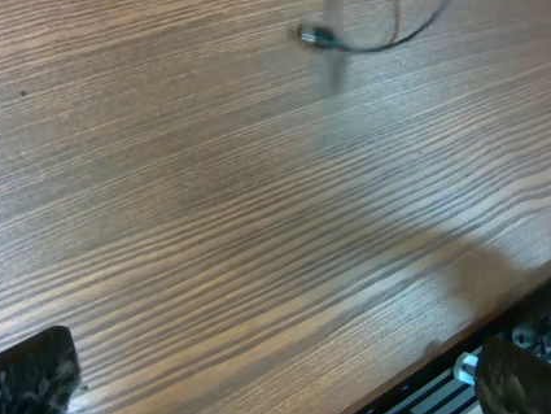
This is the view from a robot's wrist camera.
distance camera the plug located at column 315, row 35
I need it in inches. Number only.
12.8
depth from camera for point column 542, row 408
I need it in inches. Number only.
2.8
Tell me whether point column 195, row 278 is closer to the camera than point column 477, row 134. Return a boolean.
true
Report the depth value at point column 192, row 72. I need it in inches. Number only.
11.5
